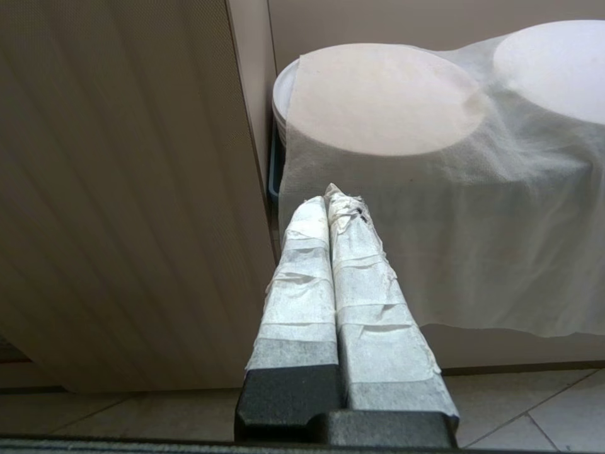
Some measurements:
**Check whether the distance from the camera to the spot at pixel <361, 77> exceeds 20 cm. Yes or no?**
Yes

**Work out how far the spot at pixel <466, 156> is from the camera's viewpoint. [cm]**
Approx. 38.5 cm

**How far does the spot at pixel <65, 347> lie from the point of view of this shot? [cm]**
Approx. 56.7 cm

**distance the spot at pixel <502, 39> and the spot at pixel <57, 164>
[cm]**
Approx. 52.6 cm

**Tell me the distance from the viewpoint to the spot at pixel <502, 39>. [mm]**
Approx. 510 mm

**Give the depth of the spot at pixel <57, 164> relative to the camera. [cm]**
Approx. 34.2 cm

